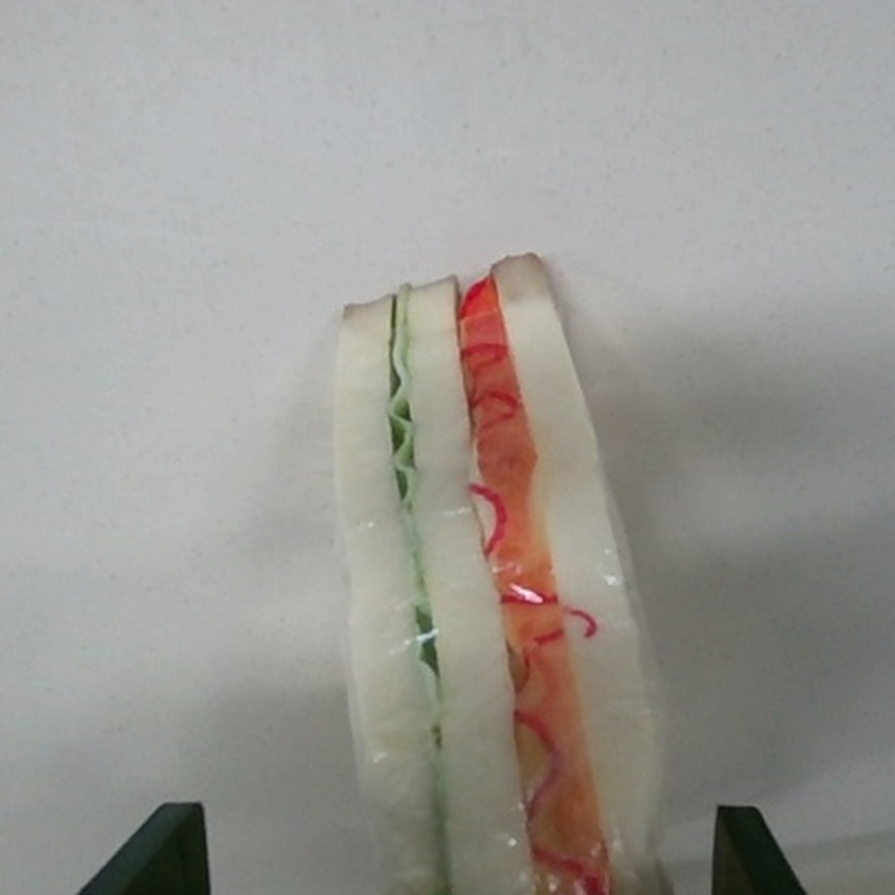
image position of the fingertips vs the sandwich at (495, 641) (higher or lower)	lower
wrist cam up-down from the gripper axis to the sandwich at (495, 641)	4 cm up
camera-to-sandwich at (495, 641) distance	14 cm
